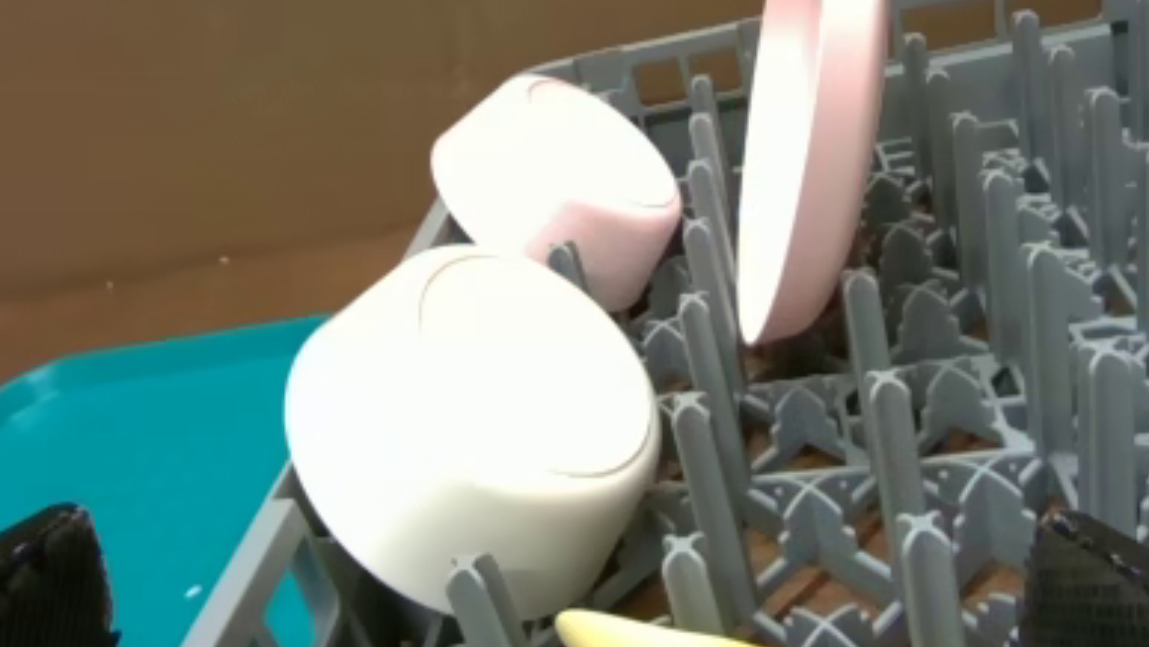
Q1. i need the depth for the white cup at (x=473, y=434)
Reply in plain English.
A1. Roughly 255 mm.

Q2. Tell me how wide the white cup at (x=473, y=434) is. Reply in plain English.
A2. 102 mm

